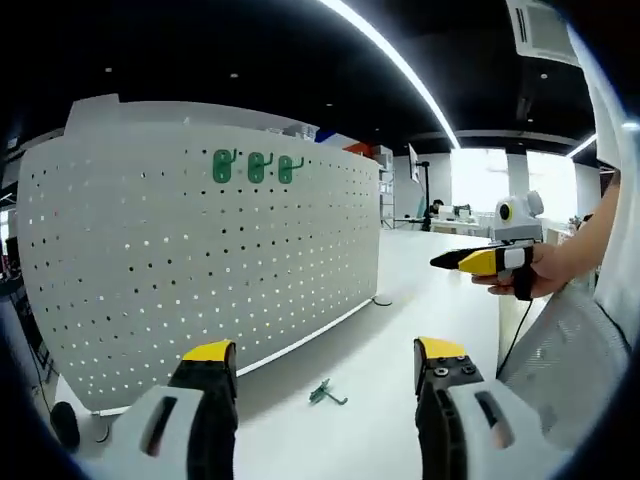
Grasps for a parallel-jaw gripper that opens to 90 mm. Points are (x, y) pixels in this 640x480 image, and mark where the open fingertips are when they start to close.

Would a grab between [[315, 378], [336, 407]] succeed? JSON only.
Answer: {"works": true}

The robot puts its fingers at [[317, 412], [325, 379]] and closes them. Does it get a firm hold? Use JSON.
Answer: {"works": false, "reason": "slips"}

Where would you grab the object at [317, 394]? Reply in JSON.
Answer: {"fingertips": [[301, 396], [340, 395]]}

